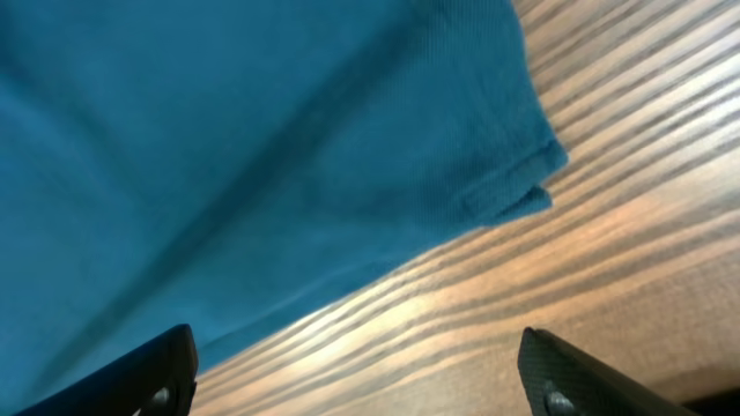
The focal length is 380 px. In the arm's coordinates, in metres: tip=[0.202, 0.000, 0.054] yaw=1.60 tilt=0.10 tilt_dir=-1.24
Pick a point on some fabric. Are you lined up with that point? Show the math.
Fabric: at (258, 143)
Spot straight below the gripper: (383, 217)
Error right in the image ≈ -0.051 m
Error up in the image ≈ 0.030 m
Image right, in the arm's axes = (cos(yaw), sin(yaw)) = (cos(1.60), sin(1.60)) = (-0.029, 1.000)
Image up, in the arm's axes = (-sin(yaw), cos(yaw)) = (-1.000, -0.029)
Move = error right · image right + error up · image up = -0.051 · (-0.029, 1.000) + 0.030 · (-1.000, -0.029) = (-0.029, -0.052) m
Goal = tip + move = (0.202, 0.000) + (-0.029, -0.052) = (0.173, -0.052) m
Length of the move = √((-0.029)² + (-0.052)²) = 0.060 m
Lined up (within 0.02 m)? 0.060 ≥ 0.02, so no
